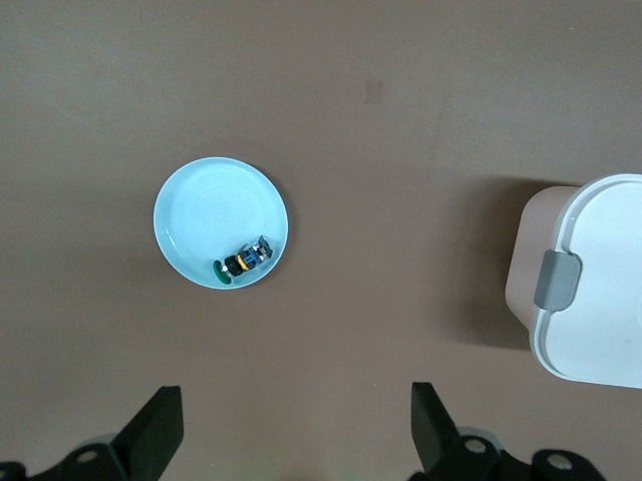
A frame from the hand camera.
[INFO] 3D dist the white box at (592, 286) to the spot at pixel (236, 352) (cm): 47.7
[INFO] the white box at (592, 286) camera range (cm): 40.6
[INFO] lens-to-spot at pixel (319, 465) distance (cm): 65.1
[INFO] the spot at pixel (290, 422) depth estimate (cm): 63.1
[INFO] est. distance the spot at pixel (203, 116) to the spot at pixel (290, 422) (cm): 48.6
